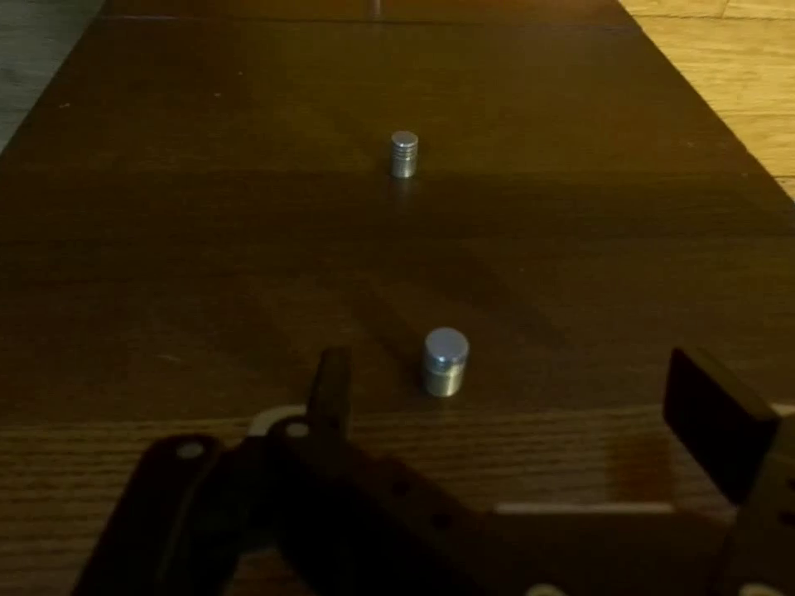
The width of the silvery round drawer knob at pixel 445,362 is 12 mm.
The length of the silvery round drawer knob at pixel 445,362 is about 20 mm.
Judging by eye, the silvery round drawer knob at pixel 445,362 is 162 mm from the camera.
